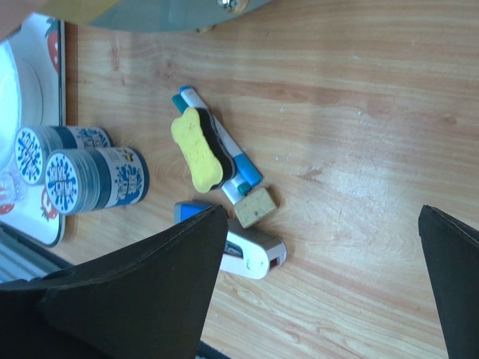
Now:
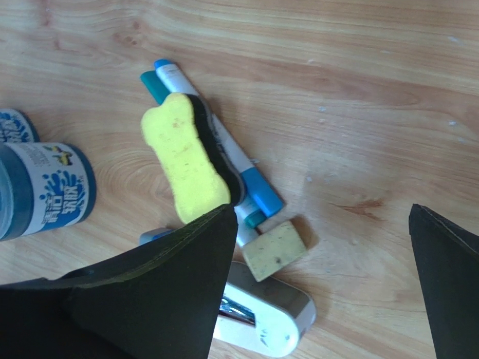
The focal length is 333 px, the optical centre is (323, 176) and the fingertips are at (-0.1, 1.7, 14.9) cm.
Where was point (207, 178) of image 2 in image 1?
[209, 160]
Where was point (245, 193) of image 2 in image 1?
[236, 171]
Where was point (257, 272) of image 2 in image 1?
[242, 221]
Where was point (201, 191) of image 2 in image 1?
[206, 169]
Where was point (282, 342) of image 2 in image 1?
[259, 267]
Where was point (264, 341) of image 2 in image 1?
[248, 267]
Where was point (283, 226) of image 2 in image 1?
[259, 191]
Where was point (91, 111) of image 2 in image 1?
[145, 124]
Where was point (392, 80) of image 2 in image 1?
[322, 88]
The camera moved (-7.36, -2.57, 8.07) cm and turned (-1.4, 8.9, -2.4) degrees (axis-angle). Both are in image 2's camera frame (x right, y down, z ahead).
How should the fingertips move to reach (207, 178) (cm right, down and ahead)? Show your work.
In image 1: (209, 160)
Lens distortion: small
Corrected for the turn = (209, 160) rotated by (1.4, -8.9, 2.4) degrees = (148, 144)
Parallax in x = 148 − 207 = -59 px
Pixels from centre = 148 − 323 = -175 px
Depth = (focal length × move right − pixels from centre × move ahead) ÷ parallax = (333 × (-7.36) − (-175) × 8.07) ÷ (-59) = (-2450.88 − (-1412.25)) ÷ (-59) = -1038.63 ÷ (-59) = 17.6 cm
Right of the camera = (x − centre x) × depth ÷ focal length = (207 − 323) × 17.6 ÷ 333 = -6.1 cm
Down from the camera = (y − centre y) × depth ÷ focal length = (178 − 176) × 17.6 ÷ 333 = 0.1 cm
From the fingertips = (right, down, depth) − fingertips = (-6.1, 0.1, 17.6) − (-0.1, 1.7, 14.9) = (-6.0, -1.6, 2.7) cm
If I closed now, would that point be between the fingertips? no
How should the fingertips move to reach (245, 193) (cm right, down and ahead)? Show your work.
In image 1: (236, 171)
Lens distortion: small
Corrected for the turn = (236, 171) rotated by (1.4, -8.9, 2.4) degrees = (178, 157)
Parallax in x = 178 − 245 = -67 px
Pixels from centre = 178 − 323 = -145 px
Depth = (focal length × move right − pixels from centre × move ahead) ÷ parallax = (333 × (-7.36) − (-145) × 8.07) ÷ (-67) = (-2450.88 − (-1170.15)) ÷ (-67) = -1280.73 ÷ (-67) = 19.1 cm
Right of the camera = (x − centre x) × depth ÷ focal length = (245 − 323) × 19.1 ÷ 333 = -4.5 cm
Down from the camera = (y − centre y) × depth ÷ focal length = (193 − 176) × 19.1 ÷ 333 = 1.0 cm
From the fingertips = (right, down, depth) − fingertips = (-4.5, 1.0, 19.1) − (-0.1, 1.7, 14.9) = (-4.4, -0.7, 4.2) cm
If I closed now, would that point be between the fingertips? no
